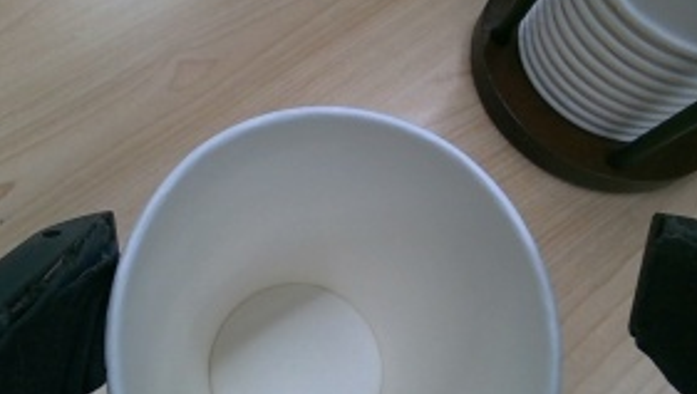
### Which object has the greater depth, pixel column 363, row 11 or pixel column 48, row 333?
pixel column 363, row 11

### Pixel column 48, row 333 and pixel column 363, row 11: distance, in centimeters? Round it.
20

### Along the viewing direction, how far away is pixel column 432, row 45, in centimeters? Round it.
23

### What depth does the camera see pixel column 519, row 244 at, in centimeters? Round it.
10

